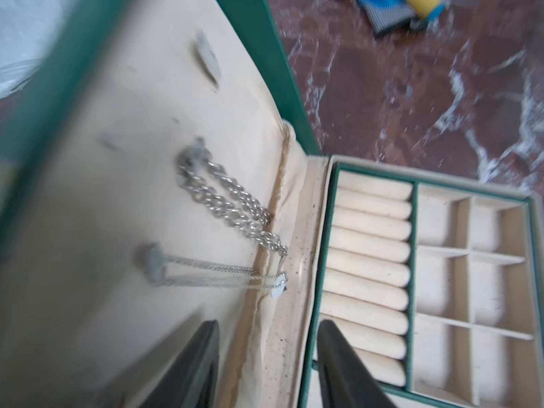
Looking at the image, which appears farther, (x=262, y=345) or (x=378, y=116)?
(x=378, y=116)

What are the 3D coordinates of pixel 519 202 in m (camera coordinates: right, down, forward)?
(0.198, -0.001, 0.187)

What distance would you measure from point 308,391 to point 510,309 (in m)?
0.167

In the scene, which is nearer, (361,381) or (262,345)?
(361,381)

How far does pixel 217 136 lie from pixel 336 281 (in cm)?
13.3

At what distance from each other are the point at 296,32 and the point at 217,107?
0.966 ft

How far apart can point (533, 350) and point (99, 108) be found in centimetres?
27.9

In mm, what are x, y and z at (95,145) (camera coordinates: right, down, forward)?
(-51, -16, 64)

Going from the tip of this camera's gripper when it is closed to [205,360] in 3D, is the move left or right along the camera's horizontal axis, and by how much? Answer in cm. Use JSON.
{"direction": "left", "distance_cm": 2.0}

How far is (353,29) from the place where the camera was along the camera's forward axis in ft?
1.065

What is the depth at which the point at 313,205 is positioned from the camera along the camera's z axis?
0.189 m

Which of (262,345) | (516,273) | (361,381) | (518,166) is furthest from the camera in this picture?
(518,166)

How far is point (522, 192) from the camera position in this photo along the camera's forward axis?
0.188m

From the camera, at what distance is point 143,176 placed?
0.253ft

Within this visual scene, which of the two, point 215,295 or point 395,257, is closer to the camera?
point 215,295

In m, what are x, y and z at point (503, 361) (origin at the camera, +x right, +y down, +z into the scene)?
(0.167, 0.107, 0.169)

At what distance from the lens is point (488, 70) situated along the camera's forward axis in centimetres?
29.9

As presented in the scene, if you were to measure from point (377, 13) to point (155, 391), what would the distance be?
1.416 feet

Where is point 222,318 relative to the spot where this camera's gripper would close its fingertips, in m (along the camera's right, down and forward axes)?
(-0.025, 0.008, 0.027)

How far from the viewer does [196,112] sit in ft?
0.312

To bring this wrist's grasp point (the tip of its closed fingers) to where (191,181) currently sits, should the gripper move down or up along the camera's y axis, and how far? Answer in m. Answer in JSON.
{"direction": "up", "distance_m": 0.059}

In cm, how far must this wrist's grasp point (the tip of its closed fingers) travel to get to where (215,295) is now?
3.3

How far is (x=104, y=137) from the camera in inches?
2.61

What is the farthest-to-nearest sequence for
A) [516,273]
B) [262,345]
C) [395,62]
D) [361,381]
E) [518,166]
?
[395,62] > [518,166] > [516,273] > [262,345] > [361,381]

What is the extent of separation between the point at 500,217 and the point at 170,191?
0.849 feet

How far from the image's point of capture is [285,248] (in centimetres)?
16.8

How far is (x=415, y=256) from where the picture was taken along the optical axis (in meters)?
0.182
